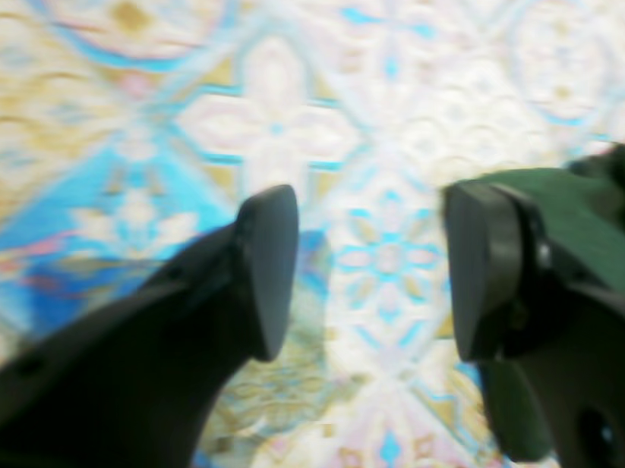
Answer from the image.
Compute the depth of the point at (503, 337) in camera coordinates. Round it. The camera is 9 centimetres from the point at (503, 337).
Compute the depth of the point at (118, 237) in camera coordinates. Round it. The camera is 20 centimetres from the point at (118, 237).
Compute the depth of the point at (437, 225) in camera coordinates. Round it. The camera is 23 centimetres from the point at (437, 225).
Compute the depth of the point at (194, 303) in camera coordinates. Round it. The camera is 8 centimetres from the point at (194, 303).
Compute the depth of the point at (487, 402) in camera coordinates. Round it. The camera is 24 centimetres from the point at (487, 402).
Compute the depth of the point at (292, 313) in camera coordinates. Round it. The camera is 22 centimetres from the point at (292, 313).
